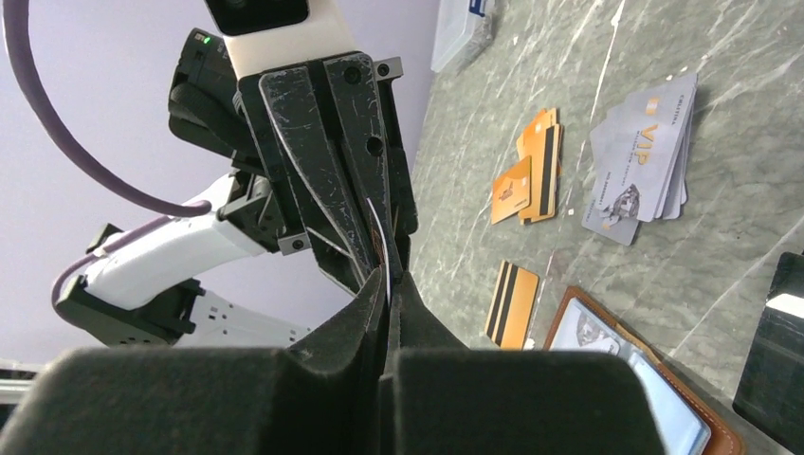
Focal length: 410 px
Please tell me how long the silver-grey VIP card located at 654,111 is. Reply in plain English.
Approximately 89 mm.
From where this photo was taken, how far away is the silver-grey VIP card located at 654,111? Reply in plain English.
The camera is 270 mm from the silver-grey VIP card located at 654,111.
